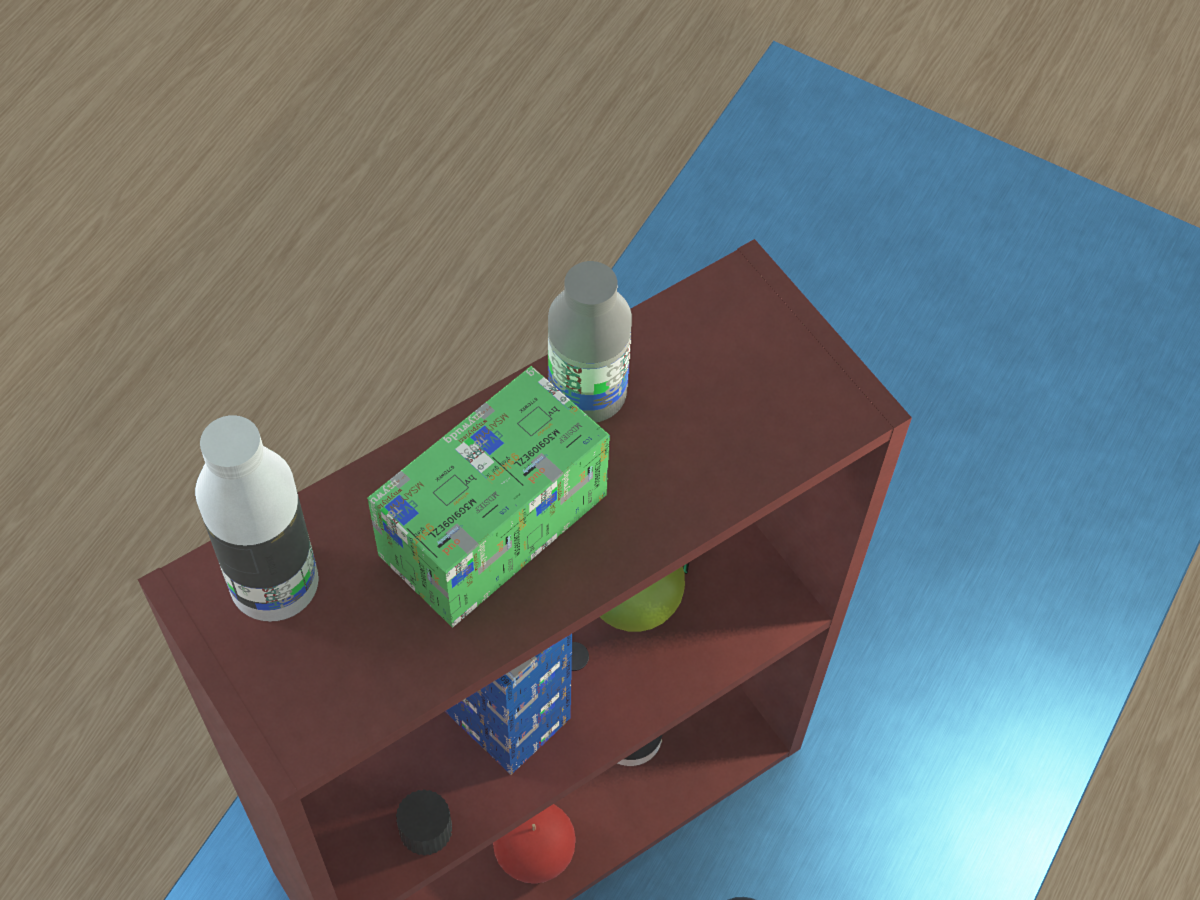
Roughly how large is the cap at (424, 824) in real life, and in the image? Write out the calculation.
Actual size ~ 4.4 cm
Edges: (424, 790), (424, 854)
Size in pixels = 854 - 790 = 64 px
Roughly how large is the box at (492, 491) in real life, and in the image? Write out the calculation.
Actual size ~ 14.1 cm
Edges: (397, 573), (584, 413)
Size in pixels = sqrt((584 - 397)**2 + (573 - 413)**2) = 246 px
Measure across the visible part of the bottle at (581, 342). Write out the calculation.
Actual size ~ 4.7 cm
Edges: (548, 342), (629, 342)
Size in pixels = 629 - 548 = 81 px
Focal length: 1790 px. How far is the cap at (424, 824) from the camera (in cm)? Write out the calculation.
Depth = focal length * actual size / size in pixels = 1790 * 4.4 / 64 = 123.1 cm
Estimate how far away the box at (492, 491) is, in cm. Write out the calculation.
Depth = focal length * actual size / size in pixels = 1790 * 14.1 / 246 = 102.6 cm
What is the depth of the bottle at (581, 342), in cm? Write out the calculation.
Depth = focal length * actual size / size in pixels = 1790 * 4.7 / 81 = 103.9 cm
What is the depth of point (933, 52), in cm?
292.6
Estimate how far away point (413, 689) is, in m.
1.011
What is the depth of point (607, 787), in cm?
157.4
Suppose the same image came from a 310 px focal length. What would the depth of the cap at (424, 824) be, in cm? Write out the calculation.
Depth = focal length * actual size / size in pixels = 310 * 4.4 / 64 = 21.3 cm
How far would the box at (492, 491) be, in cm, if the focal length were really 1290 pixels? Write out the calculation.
Depth = focal length * actual size / size in pixels = 1290 * 14.1 / 246 = 73.9 cm
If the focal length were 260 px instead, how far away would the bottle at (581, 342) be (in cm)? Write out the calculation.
Depth = focal length * actual size / size in pixels = 260 * 4.7 / 81 = 15.1 cm
